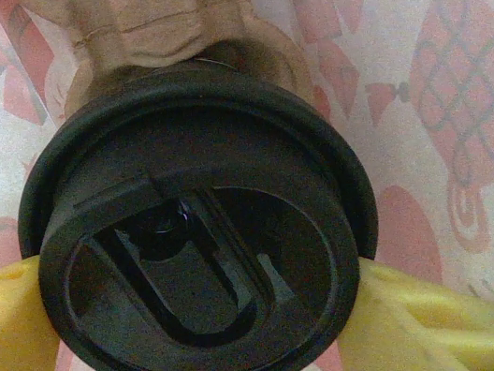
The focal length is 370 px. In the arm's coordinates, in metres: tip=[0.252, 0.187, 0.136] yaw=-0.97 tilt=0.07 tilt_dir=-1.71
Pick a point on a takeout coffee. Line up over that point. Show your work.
Takeout coffee: pixel (196, 230)
Where the gripper would land: (199, 277)
Gap right in the image ≈ -0.001 m
Gap up in the image ≈ 0.023 m
Image right, in the arm's axes = (cos(yaw), sin(yaw)) = (cos(-0.97), sin(-0.97)) = (0.565, -0.825)
Image up, in the arm's axes = (-sin(yaw), cos(yaw)) = (0.825, 0.565)
Move = gap right · image right + gap up · image up = -0.001 · (0.565, -0.825) + 0.023 · (0.825, 0.565) = (0.018, 0.014) m
New position = tip + move = (0.252, 0.187) + (0.018, 0.014) = (0.270, 0.201) m
Length of the move = √(0.018² + 0.014²) = 0.023 m
Lined up already (within 0.02 m)? 0.023 ≥ 0.02, so no
